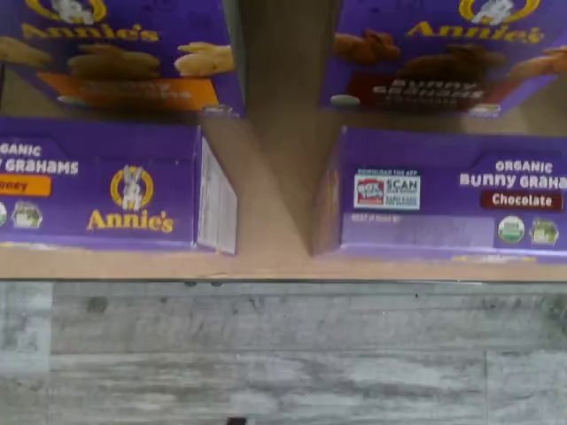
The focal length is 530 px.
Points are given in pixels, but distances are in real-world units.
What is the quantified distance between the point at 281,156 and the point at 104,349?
0.736ft

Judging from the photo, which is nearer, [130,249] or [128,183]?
[128,183]

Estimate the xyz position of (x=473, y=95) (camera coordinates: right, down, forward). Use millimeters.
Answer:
(122, -85, 359)

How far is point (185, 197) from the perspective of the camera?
0.656 feet

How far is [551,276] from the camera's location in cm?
40.3

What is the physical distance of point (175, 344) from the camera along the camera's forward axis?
45.8 centimetres

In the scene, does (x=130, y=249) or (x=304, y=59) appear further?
(x=304, y=59)

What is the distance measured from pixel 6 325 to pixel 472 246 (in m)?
0.409

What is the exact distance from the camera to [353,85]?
0.353 meters

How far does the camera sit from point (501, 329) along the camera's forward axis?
466 mm

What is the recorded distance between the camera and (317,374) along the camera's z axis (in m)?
0.459

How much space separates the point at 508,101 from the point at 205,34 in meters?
0.217

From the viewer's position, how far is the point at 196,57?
0.296 m

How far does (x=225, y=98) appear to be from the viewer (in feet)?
1.186

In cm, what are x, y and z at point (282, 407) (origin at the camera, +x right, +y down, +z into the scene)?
(-0.8, 15.8, 45.5)

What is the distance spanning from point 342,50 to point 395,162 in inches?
4.87

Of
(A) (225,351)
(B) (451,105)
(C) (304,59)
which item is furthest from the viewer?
(A) (225,351)

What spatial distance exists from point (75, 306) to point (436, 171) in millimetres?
363

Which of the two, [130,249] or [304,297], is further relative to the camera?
[304,297]

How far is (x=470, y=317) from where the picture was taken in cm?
46.6

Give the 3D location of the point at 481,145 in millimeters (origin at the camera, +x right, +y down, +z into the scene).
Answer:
(72, -29, 204)

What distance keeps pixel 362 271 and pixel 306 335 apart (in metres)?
0.096

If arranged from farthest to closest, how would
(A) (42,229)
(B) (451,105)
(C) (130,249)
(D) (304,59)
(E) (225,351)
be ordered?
(E) (225,351), (D) (304,59), (B) (451,105), (C) (130,249), (A) (42,229)
